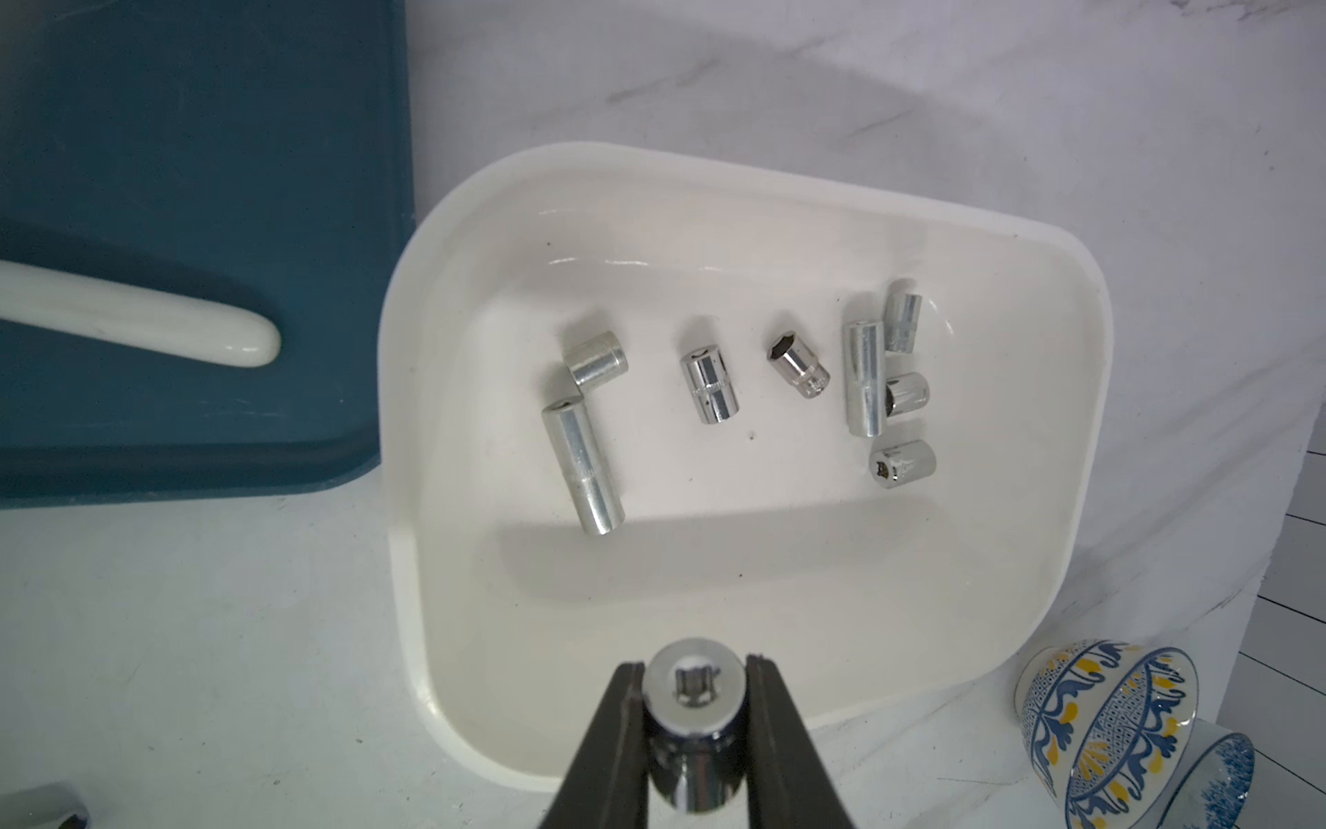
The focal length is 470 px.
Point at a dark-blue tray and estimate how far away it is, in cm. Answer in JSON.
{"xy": [204, 128], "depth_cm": 12.7}
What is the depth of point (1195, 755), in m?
0.298
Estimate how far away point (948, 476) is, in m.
0.239
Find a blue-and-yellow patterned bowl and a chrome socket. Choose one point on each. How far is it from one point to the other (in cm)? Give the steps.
Blue-and-yellow patterned bowl: at (1107, 698), depth ~ 25.3 cm
Chrome socket: at (794, 360), depth ~ 19.3 cm
Gap across the image ~ 24.9 cm
Depth gap = 25.3 - 19.3 = 6.0 cm
Total distance = sqrt(gap across the image**2 + depth gap**2) = sqrt(24.9**2 + 6.0**2) = 25.6 cm
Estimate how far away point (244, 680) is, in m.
0.159
